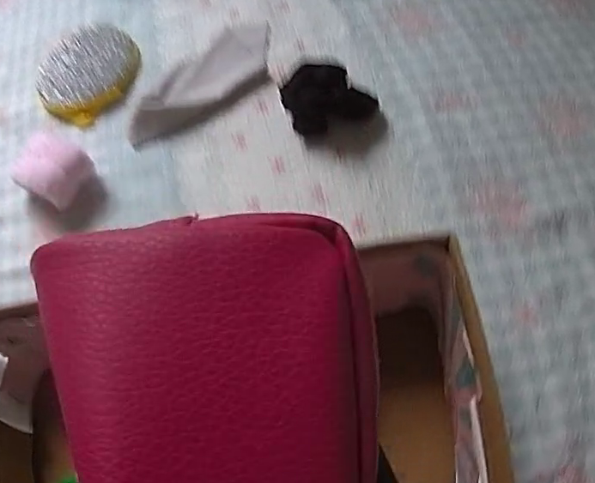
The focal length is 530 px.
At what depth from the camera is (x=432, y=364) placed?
318mm

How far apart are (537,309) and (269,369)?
0.975 feet

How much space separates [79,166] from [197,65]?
14.0cm

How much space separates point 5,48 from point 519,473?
0.629 metres

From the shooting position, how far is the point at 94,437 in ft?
0.263

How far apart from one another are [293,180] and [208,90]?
116mm

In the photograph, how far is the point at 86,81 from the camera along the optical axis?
441 millimetres

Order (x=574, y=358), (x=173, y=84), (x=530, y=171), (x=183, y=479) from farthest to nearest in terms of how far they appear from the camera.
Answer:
(x=173, y=84)
(x=530, y=171)
(x=574, y=358)
(x=183, y=479)

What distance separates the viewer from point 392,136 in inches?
15.45

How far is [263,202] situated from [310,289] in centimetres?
30.4

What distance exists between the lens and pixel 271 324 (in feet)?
0.281

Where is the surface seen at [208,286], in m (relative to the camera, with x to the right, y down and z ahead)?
(-0.015, 0.007, 0.087)

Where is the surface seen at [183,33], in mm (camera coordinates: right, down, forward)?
(-102, -200, 466)

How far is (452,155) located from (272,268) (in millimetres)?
323

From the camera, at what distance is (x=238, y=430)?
0.264 ft

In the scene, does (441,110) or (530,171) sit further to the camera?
(441,110)

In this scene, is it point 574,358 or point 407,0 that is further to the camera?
point 407,0

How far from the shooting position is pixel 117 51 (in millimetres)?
452

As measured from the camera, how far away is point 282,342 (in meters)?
0.085

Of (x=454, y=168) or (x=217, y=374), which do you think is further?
(x=454, y=168)

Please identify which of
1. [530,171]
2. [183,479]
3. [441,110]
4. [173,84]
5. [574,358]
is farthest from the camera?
[173,84]

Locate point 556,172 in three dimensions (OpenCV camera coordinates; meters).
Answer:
(0.195, -0.057, 0.364)

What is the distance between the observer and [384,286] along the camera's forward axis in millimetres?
296
